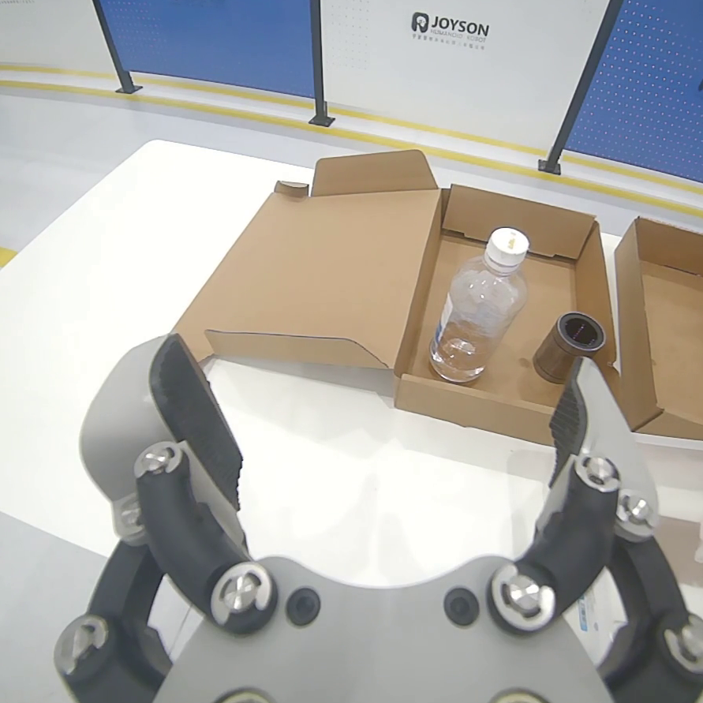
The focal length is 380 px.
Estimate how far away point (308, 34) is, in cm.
204.5
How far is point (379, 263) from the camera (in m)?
0.447
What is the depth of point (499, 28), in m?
1.799
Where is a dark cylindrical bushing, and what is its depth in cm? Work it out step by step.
Location: (570, 348)
Edges: (539, 374), (593, 319)
Size in the image = sqrt((593 - 539)**2 + (374 - 319)**2) = 77 px
Physical size ~ 8.2 cm
Distance from the camera = focal length * physical size / size in the image = 380 * 8.2 / 77 = 40.5 cm
